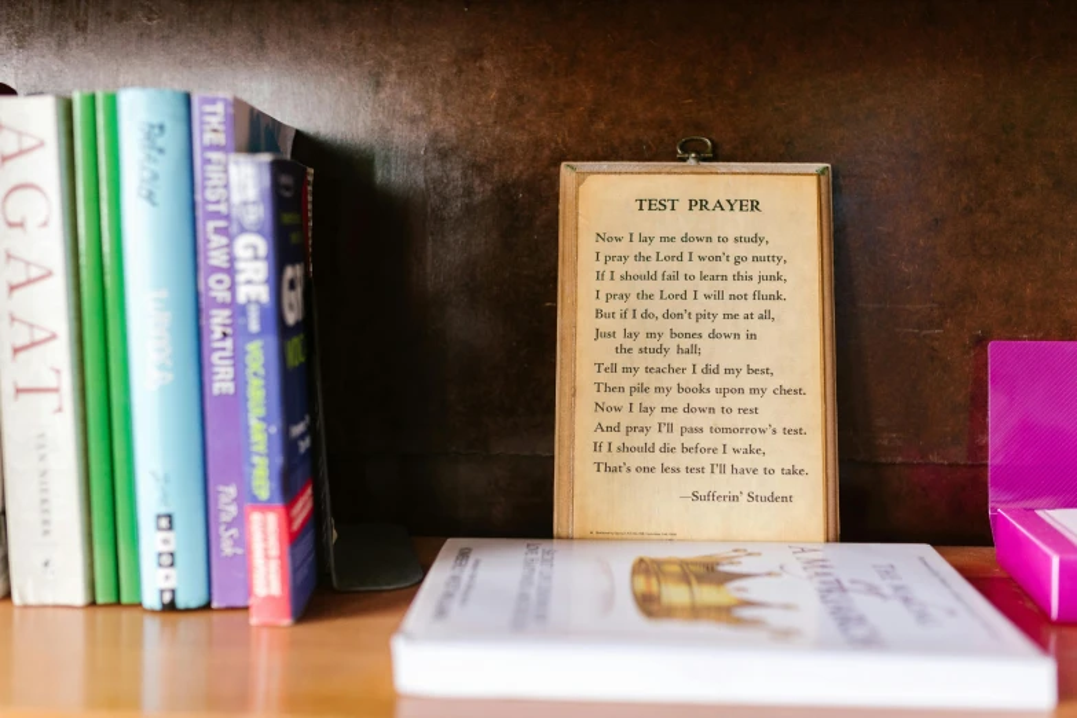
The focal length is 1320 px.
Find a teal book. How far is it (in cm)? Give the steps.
Location: (162, 344)
Opposite edges: (150, 92), (175, 604)
Span in the image = √((175 − 150)² + (604 − 92)²) = 513 px
True span ≈ 20.8 cm
Depth = focal length × true span / span in the image = 1320 × 20.8 / 513 = 53.5 cm
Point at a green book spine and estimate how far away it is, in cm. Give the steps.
Location: (92, 348)
Opposite edges: (80, 92), (105, 600)
Span in the image = √((105 − 80)² + (600 − 92)²) = 509 px
True span ≈ 21.0 cm
Depth = focal length × true span / span in the image = 1320 × 21.0 / 509 = 54.5 cm
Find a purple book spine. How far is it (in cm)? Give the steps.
Location: (220, 351)
Opposite edges: (208, 95), (229, 607)
Span in the image = √((229 − 208)² + (607 − 95)²) = 512 px
True span ≈ 20.7 cm
Depth = focal length × true span / span in the image = 1320 × 20.7 / 512 = 53.4 cm
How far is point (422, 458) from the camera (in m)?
0.652
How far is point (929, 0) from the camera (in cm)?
61.3
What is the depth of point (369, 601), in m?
0.560
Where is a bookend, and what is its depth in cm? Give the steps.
Location: (345, 541)
Opposite edges: (296, 136), (366, 590)
Span in the image = √((366 − 296)² + (590 − 136)²) = 459 px
True span ≈ 20.6 cm
Depth = focal length × true span / span in the image = 1320 × 20.6 / 459 = 59.2 cm
